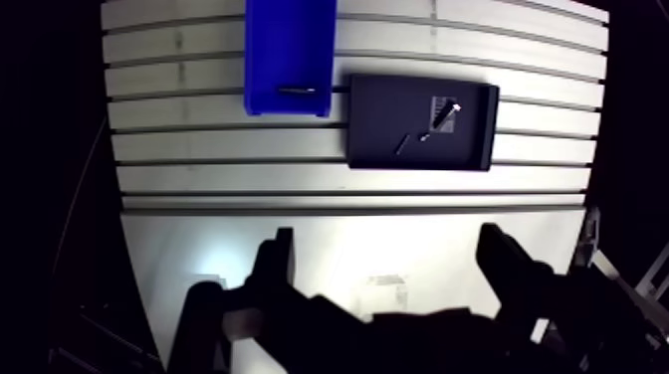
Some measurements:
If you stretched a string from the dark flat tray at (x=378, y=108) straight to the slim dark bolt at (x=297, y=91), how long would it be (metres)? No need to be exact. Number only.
0.11
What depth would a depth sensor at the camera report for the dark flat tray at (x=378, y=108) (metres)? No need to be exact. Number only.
0.51
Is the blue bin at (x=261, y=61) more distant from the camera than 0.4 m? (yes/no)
yes
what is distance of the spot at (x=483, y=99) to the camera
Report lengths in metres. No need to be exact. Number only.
0.50
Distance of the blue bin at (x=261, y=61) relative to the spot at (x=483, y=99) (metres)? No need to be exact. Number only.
0.31
